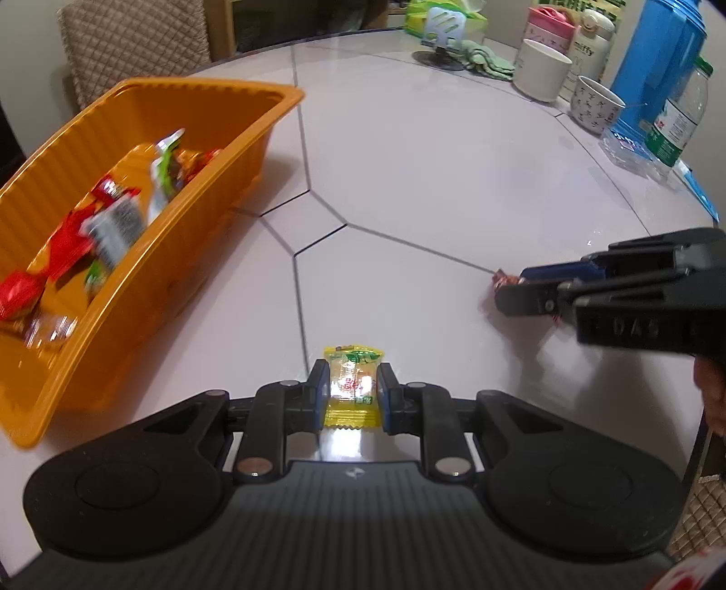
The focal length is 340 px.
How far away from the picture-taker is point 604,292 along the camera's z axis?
0.391 feet

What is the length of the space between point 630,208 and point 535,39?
35.4 centimetres

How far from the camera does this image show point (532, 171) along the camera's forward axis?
0.984 ft

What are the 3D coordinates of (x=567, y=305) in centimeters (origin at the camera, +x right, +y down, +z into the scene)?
(9.9, 0.8, 13.6)

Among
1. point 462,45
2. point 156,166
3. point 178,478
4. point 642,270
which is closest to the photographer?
point 178,478

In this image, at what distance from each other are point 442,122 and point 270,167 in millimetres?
195

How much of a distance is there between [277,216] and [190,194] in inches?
3.61

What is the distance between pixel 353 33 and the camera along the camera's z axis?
508mm

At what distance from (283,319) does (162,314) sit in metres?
0.079

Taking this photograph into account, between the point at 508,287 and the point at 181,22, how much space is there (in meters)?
1.086

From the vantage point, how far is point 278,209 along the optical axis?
0.784ft

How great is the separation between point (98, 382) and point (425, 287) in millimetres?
203

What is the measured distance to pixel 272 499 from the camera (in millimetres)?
51

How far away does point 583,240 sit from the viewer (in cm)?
25.3

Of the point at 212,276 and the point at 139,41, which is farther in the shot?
the point at 139,41

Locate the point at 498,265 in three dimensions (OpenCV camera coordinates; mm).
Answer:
(103, -16, 227)

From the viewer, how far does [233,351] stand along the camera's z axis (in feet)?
0.588

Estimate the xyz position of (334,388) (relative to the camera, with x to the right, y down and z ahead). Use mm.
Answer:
(-9, 46, 150)

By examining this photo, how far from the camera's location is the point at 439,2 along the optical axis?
0.461 m

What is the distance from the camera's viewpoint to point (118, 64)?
2.036 ft

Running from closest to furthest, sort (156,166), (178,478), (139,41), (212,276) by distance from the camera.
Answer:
1. (178,478)
2. (212,276)
3. (156,166)
4. (139,41)

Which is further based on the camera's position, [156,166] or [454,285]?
[156,166]

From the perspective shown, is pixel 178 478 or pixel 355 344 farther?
pixel 355 344
